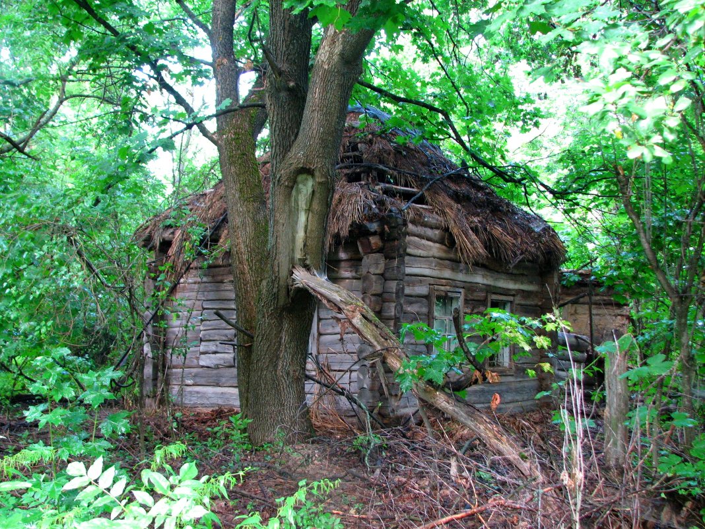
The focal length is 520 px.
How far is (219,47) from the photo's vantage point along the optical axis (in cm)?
564

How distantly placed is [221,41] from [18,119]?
3011mm

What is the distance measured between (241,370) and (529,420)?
436 centimetres

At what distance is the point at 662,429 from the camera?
10.5 ft

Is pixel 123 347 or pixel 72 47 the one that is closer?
pixel 123 347

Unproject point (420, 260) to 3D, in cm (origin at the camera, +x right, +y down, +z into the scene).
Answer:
(93, -5, 720)

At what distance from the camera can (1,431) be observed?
539 centimetres

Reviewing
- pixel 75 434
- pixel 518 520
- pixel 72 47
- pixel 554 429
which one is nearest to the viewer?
pixel 518 520

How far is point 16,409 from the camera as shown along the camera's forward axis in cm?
674

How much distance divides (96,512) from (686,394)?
3032 millimetres

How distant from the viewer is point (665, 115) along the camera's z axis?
224cm

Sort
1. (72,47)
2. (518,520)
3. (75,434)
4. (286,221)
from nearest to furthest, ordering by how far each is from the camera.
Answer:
(518,520) → (75,434) → (286,221) → (72,47)

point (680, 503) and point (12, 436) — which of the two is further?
point (12, 436)

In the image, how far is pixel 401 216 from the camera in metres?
6.54

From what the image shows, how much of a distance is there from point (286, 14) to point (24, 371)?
531cm

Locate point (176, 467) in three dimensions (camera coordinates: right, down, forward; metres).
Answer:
(-1.51, 1.74, 4.46)

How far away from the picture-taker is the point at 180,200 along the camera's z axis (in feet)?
19.7

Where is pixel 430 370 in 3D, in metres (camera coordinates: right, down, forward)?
(0.50, 0.68, 3.33)

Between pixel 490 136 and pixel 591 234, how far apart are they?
2.04 meters

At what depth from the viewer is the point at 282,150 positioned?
4.90 meters

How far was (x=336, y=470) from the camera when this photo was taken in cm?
443

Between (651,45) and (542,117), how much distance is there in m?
5.37

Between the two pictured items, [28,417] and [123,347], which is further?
[123,347]
